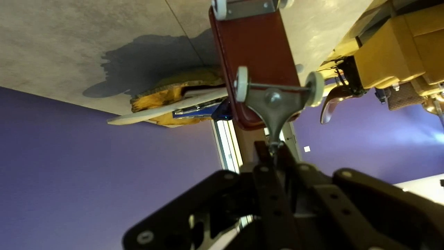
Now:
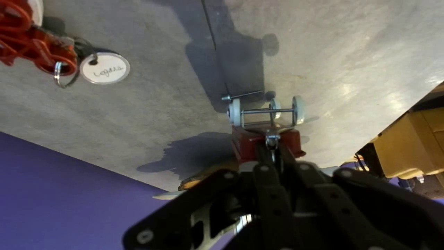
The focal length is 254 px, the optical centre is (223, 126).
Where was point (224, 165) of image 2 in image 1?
[176, 78]
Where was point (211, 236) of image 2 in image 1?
on the gripper
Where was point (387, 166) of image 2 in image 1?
[366, 78]
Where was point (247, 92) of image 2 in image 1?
out of view
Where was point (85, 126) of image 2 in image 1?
out of view
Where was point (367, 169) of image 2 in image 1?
[347, 83]
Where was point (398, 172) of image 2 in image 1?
[375, 82]
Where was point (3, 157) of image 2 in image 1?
out of view
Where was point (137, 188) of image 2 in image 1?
[96, 117]
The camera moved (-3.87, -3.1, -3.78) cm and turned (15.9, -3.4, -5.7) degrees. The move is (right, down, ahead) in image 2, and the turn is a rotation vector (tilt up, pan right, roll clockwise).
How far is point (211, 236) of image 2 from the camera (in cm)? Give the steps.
In image 1: it moves with the camera, so can't triangulate
Depth: about 10.9 cm
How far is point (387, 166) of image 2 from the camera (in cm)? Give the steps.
In image 1: (366, 78)
Lens distortion: small
Without the rotation = (366, 78) rotated by (-15.9, 3.4, 5.7) degrees = (386, 164)
Shift in y = 164 - 166 = -2 px, too small to triangulate
Depth: about 237.2 cm
